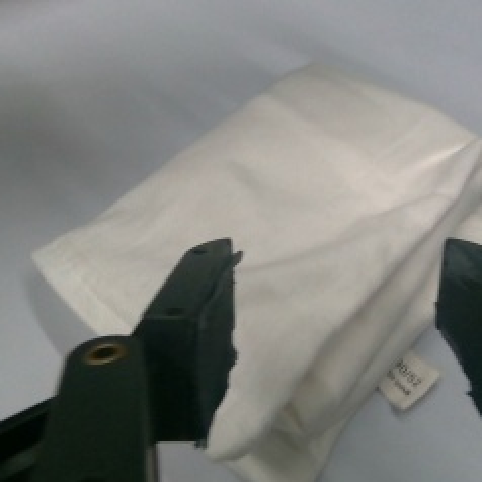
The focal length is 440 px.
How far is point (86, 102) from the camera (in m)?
0.270
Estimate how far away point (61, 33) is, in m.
0.321
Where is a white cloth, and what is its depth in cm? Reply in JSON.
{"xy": [337, 177], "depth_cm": 19.2}
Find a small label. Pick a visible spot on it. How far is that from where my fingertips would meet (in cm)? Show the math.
Where the fingertips would meet: pixel (334, 268), depth ~ 11.2 cm
Small label: pixel (408, 379), depth ~ 16.5 cm
Ahead = object depth - fingertip depth = 16.5 - 11.2 = 5.3 cm
Right of the fingertips ~ 3.2 cm
Down from the fingertips ~ 4.5 cm
Straight-line distance = sqrt(ahead**2 + right**2 + down**2) = sqrt(5.3**2 + 3.2**2 + 4.5**2) = 7.7 cm
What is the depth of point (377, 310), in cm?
16.2
